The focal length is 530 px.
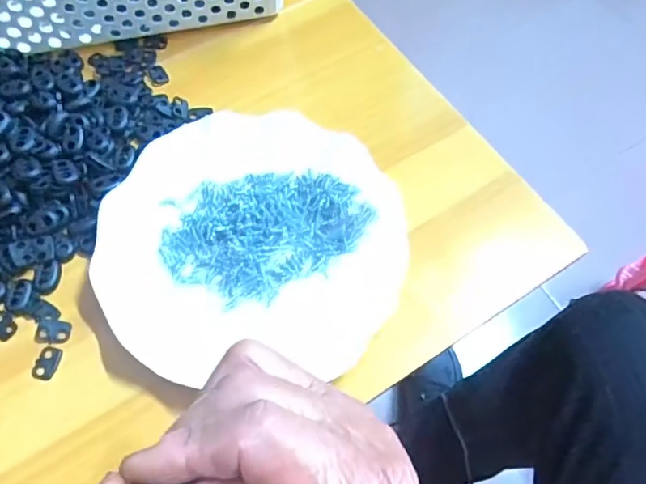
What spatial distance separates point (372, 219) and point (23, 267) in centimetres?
21.9

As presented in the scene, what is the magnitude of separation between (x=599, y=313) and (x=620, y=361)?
0.037m

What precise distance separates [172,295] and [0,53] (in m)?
0.236

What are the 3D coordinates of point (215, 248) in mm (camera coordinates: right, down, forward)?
(-67, 4, 333)

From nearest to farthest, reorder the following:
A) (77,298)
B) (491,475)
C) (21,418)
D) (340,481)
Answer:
(340,481) → (21,418) → (77,298) → (491,475)

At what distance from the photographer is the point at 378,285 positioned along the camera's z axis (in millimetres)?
316

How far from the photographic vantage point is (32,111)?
362 millimetres

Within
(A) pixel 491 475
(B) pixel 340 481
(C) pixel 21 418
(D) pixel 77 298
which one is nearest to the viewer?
(B) pixel 340 481

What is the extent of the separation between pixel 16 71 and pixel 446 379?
25.17 inches

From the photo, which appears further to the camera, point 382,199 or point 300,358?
point 382,199

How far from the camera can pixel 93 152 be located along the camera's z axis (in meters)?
0.357

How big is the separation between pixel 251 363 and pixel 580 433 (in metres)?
0.310

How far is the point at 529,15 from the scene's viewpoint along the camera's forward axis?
1.967 meters

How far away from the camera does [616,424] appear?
1.215ft

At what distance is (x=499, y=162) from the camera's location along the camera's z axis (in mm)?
377

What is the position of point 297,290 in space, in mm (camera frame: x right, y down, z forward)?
(-16, 30, 325)

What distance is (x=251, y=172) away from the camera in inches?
14.20

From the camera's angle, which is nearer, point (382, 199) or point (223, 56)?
point (382, 199)

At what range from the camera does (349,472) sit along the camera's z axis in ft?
0.479

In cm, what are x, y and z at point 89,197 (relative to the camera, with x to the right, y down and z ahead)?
(-15.2, -2.9, 34.6)

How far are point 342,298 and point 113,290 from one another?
13.4 centimetres

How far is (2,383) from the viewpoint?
11.94 inches
